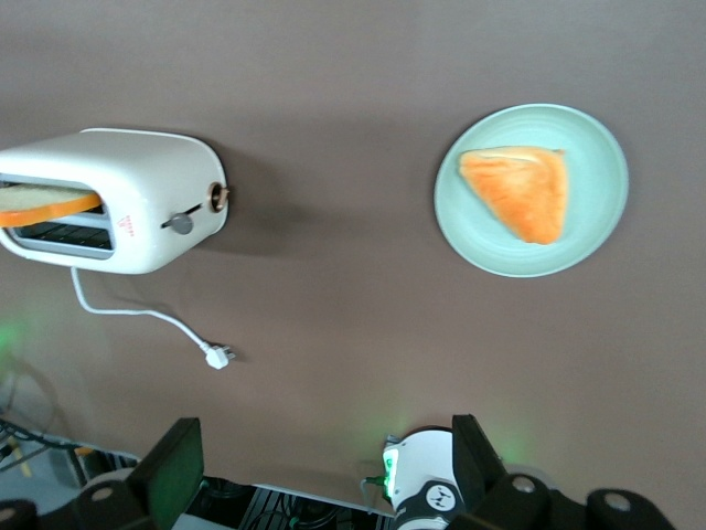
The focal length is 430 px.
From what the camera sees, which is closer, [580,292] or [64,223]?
[64,223]

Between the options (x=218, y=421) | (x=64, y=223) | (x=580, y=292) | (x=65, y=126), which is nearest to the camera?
(x=64, y=223)

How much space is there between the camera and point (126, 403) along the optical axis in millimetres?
827

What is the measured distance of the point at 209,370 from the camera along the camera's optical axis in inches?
28.94

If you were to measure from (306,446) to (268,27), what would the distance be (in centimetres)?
66.3

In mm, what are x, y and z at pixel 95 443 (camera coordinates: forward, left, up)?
(910, 568, -384)

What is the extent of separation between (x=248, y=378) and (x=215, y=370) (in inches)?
2.42

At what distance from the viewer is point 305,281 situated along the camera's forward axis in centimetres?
61.2

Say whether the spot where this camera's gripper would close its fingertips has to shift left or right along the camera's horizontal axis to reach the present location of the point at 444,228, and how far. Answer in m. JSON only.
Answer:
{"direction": "right", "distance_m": 0.113}

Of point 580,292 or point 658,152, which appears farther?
point 580,292

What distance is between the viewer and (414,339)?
24.24 inches

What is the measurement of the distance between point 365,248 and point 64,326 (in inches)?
23.49

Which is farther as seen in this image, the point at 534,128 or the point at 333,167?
the point at 333,167

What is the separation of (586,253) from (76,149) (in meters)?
0.589

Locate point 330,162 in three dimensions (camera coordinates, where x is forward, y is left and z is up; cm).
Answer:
(53.0, 3.4, 12.8)

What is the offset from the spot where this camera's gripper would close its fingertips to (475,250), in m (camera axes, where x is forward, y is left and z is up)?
(0.368, -0.155, 0.073)

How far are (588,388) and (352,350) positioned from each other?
13.29 inches

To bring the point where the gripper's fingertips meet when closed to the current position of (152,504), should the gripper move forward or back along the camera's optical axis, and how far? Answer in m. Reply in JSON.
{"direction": "back", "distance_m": 0.049}

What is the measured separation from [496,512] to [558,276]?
49.9 centimetres

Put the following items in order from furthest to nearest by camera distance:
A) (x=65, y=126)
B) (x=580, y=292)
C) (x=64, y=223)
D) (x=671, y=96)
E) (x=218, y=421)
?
1. (x=218, y=421)
2. (x=65, y=126)
3. (x=580, y=292)
4. (x=64, y=223)
5. (x=671, y=96)

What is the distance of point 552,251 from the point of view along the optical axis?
1.659 feet

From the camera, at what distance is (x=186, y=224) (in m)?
0.449

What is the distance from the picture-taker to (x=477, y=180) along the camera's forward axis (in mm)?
468

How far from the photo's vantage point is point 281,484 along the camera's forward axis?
2.721 ft

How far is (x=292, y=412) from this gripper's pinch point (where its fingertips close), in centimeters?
62.2

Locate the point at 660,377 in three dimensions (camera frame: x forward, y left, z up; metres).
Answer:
(0.558, -0.401, -0.148)

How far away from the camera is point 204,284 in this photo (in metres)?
0.656
